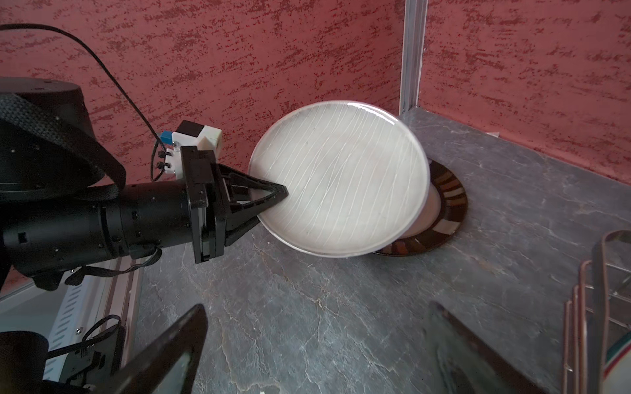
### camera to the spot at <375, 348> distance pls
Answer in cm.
24.5

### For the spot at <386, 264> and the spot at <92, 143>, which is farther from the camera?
spot at <386, 264>

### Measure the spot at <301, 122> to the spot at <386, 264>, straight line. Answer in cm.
21.9

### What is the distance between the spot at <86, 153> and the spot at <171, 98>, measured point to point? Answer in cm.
29.5

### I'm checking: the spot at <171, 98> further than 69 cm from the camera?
nope

